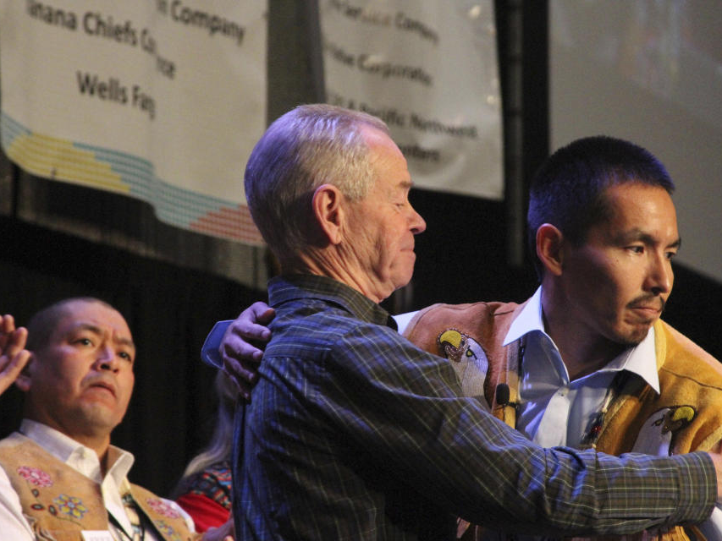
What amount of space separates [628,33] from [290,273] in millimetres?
6715

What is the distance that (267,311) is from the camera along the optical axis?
3663mm

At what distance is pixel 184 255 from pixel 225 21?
100 cm

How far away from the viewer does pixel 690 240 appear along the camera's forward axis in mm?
9951

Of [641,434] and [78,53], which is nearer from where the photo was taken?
[641,434]

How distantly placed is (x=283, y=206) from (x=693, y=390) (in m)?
0.86

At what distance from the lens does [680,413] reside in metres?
3.80

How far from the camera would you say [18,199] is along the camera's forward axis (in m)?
6.81

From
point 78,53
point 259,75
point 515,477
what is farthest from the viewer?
point 259,75

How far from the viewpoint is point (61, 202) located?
7058 mm

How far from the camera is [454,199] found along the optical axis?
407 inches

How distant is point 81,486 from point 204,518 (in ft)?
3.21

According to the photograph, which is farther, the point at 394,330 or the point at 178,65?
the point at 178,65

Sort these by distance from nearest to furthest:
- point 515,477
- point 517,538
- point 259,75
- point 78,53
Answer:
1. point 515,477
2. point 517,538
3. point 78,53
4. point 259,75

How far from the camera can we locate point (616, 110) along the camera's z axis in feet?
33.1

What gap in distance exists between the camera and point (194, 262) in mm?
8176

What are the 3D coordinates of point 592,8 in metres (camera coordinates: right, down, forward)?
(1.13, -1.28, 10.23)

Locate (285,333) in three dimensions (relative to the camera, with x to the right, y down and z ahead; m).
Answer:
(-0.12, 0.10, 3.45)

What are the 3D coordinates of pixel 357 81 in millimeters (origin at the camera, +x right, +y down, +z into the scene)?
(-14, -786, 8719)

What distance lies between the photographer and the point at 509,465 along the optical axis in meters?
3.13

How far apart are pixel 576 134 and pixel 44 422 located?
4.60m

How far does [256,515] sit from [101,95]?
3370mm
